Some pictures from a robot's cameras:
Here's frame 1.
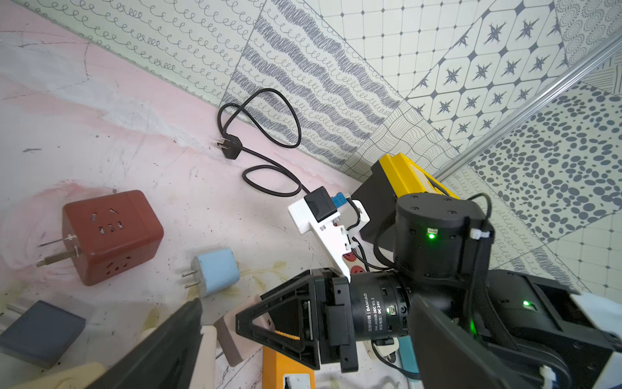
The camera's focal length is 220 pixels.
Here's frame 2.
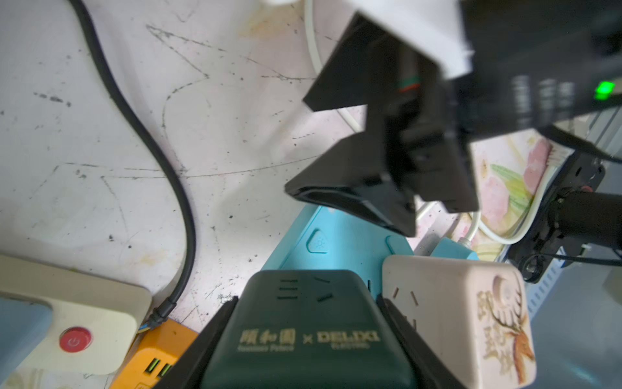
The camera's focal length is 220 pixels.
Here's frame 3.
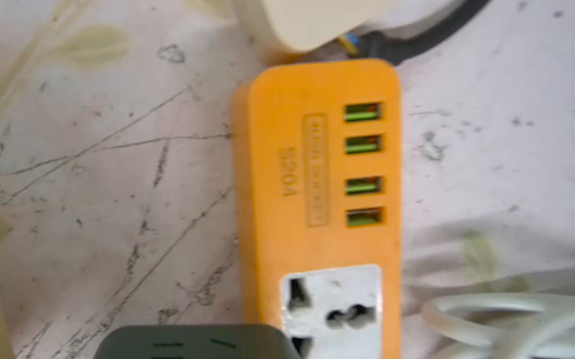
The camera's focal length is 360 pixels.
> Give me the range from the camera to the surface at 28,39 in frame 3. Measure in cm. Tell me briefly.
Around 11.2cm.
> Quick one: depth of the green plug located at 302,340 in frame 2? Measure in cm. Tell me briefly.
Estimated at 6.1cm.
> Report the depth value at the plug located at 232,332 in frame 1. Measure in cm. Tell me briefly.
21.9cm or so.
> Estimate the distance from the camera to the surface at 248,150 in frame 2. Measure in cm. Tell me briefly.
18.9cm, roughly.
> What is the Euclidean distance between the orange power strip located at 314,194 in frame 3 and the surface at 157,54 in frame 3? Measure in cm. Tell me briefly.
Close to 7.3cm.
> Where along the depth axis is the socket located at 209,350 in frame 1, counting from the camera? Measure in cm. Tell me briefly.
About 17.8cm from the camera.
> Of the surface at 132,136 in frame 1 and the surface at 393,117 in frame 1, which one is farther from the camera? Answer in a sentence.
It would be the surface at 393,117 in frame 1.
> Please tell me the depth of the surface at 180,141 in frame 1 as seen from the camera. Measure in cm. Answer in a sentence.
Its depth is about 37.1cm.
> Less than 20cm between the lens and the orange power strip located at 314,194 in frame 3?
Yep
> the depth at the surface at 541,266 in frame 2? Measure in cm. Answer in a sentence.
That's 29.4cm.
